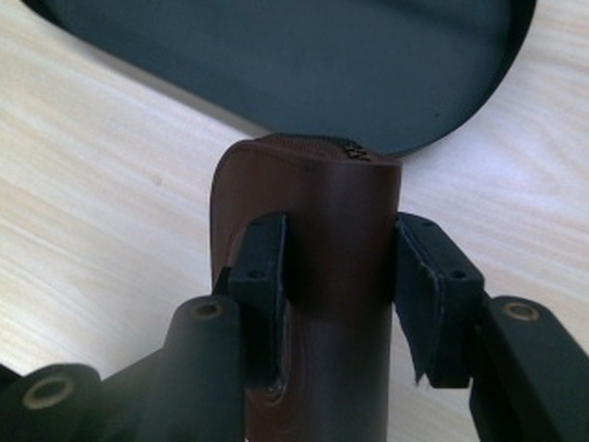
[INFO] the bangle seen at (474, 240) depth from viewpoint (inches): Bangle not visible.
[INFO] the brown leather pouch seen at (319, 194) camera depth (inches): 3.4
[INFO] range to the surface at (61, 262) (inches): 9.8
